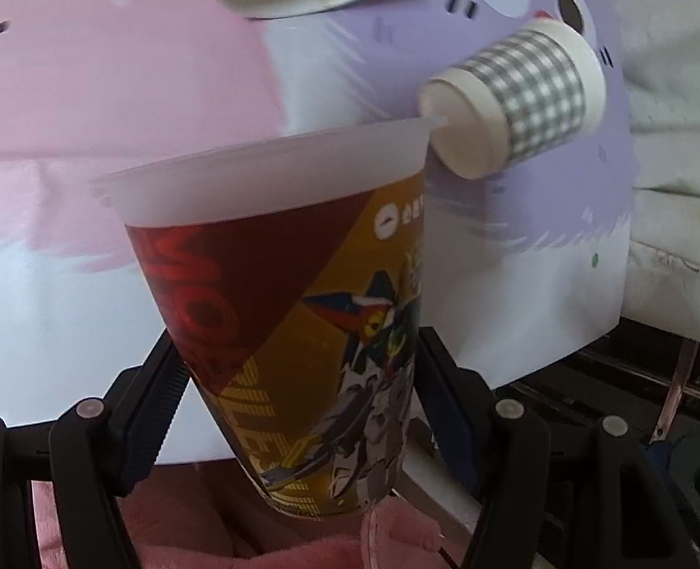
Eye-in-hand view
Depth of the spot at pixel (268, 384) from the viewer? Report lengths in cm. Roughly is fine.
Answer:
8 cm
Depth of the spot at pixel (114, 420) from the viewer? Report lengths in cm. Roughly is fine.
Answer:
7 cm
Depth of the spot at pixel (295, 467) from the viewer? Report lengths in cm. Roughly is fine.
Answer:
9 cm
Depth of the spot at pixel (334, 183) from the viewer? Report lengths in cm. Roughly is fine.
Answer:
6 cm
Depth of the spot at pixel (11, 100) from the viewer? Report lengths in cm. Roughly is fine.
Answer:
11 cm
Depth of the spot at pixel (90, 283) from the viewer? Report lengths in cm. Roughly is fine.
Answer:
15 cm
